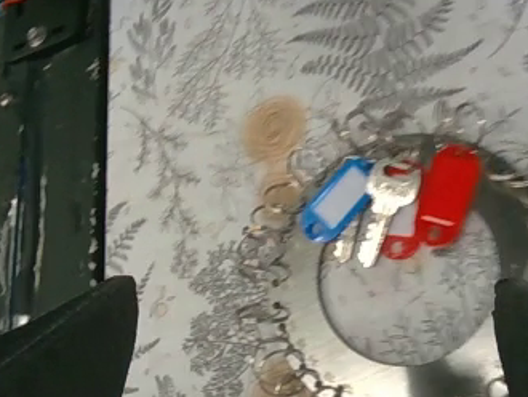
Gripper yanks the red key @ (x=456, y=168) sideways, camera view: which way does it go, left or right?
left
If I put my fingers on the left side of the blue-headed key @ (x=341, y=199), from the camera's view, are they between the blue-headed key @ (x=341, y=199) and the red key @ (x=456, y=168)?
no
